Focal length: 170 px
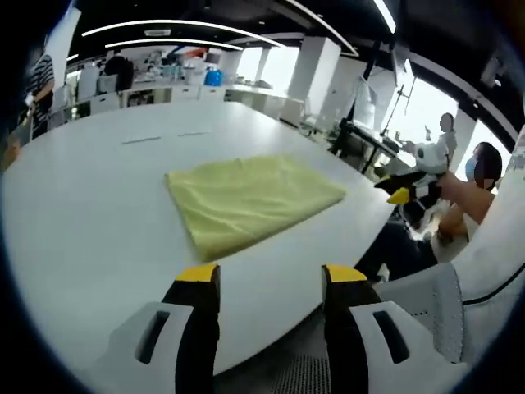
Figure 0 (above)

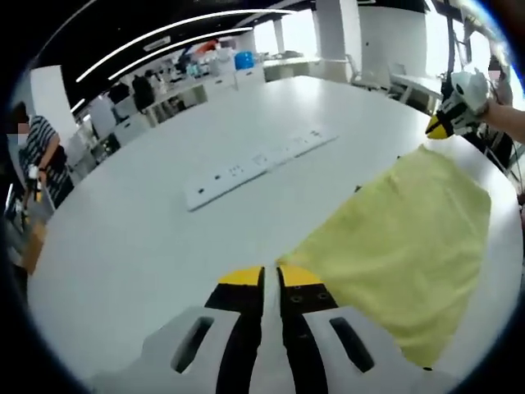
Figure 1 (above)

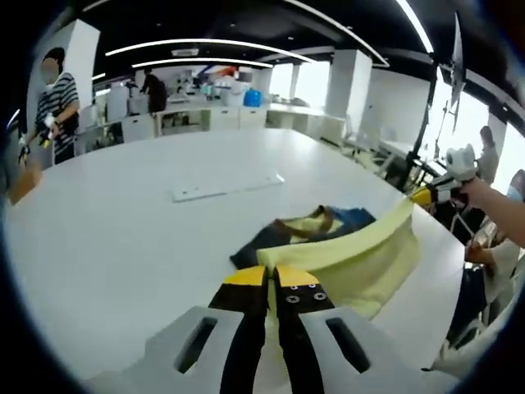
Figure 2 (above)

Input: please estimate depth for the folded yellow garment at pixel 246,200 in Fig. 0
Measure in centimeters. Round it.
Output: Approx. 31 cm
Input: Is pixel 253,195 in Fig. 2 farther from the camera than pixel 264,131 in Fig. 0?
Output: Nope
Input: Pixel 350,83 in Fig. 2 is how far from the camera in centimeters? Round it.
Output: Approx. 297 cm
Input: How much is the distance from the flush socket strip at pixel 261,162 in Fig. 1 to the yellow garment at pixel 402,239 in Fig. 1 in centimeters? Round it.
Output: Approx. 23 cm
